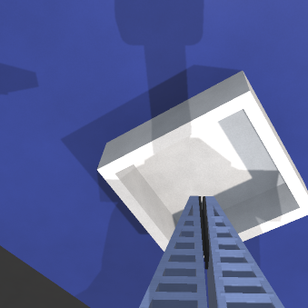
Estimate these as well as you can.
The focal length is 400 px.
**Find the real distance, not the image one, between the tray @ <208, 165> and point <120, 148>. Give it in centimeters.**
Around 6.1 centimeters

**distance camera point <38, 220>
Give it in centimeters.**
Around 30.2 centimeters

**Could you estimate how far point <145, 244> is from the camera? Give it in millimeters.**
Around 307 millimeters

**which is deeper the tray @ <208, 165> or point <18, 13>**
The tray @ <208, 165>

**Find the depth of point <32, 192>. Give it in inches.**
Around 11.3 inches

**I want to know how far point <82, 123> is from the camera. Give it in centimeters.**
Around 25.6 centimeters

